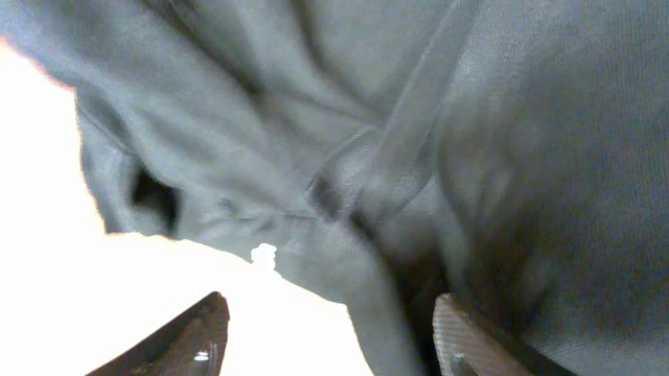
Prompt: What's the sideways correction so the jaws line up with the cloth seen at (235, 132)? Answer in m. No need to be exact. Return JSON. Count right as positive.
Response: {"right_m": -0.04}

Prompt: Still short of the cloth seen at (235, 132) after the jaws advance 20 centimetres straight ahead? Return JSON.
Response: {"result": false}

